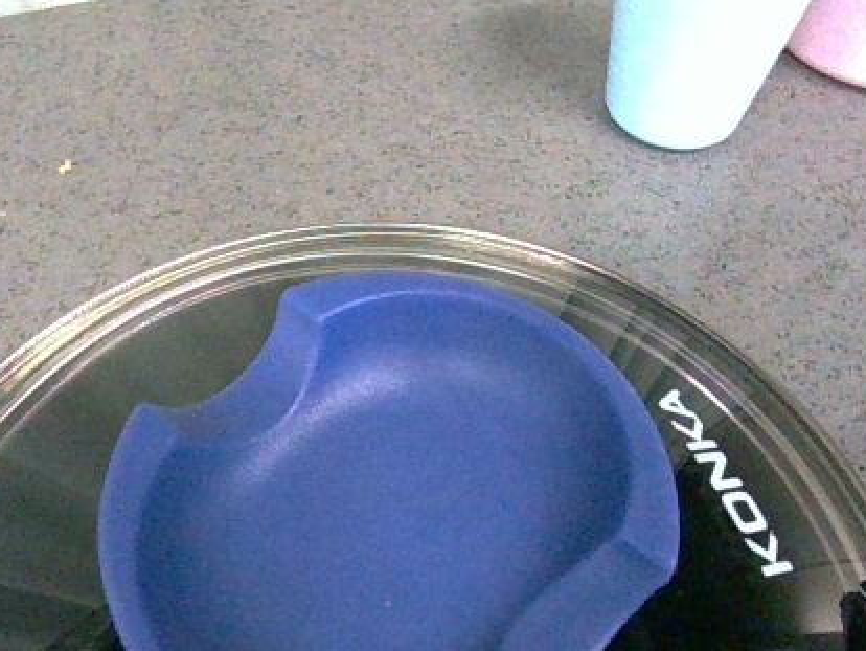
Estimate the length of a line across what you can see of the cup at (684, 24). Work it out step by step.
Real size ≈ 6.4 cm
Opposite edges: (613, 18), (790, 35)
Size in the image = √((790 − 613)² + (35 − 18)²) = 178 px
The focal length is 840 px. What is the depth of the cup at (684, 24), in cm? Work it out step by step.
Distance from the camera = focal length × real size / size in the image = 840 × 6.4 / 178 = 30.2 cm
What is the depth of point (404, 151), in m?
0.330
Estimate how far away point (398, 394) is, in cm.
10.2
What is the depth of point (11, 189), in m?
0.309
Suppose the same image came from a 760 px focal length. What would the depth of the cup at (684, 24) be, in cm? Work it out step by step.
Distance from the camera = focal length × real size / size in the image = 760 × 6.4 / 178 = 27.3 cm
